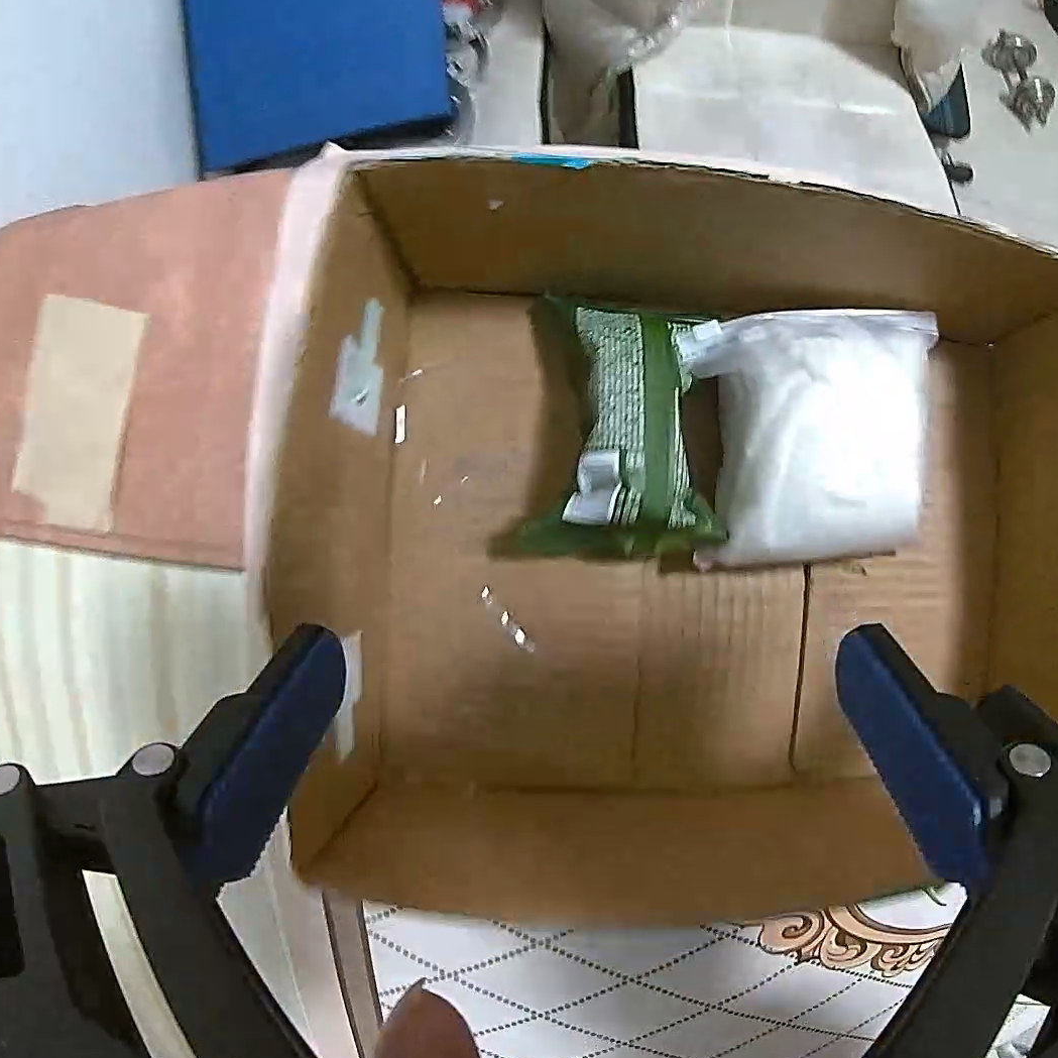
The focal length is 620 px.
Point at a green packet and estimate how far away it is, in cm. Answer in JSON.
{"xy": [630, 504], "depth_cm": 23.0}
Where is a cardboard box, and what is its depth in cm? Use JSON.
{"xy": [653, 759], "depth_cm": 27.1}
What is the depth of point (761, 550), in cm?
24.8
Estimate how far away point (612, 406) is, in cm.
23.7
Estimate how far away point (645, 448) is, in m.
0.233
